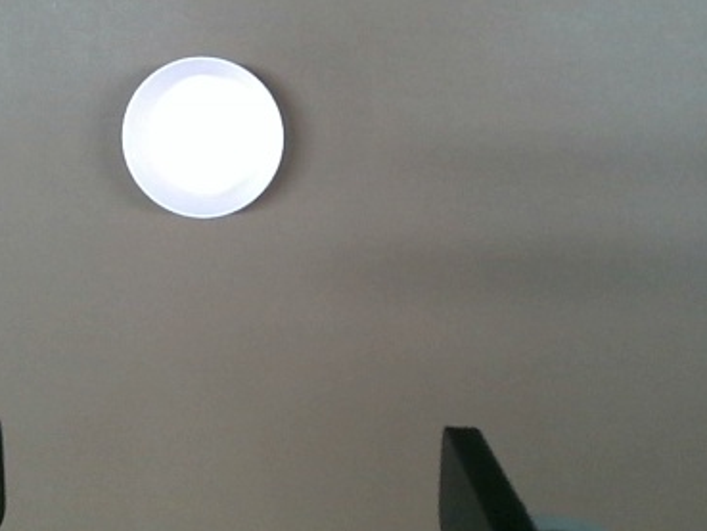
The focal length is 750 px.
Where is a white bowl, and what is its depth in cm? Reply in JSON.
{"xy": [202, 121], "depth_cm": 58.6}
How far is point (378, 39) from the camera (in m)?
0.580
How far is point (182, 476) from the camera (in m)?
0.625
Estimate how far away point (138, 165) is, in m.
0.563
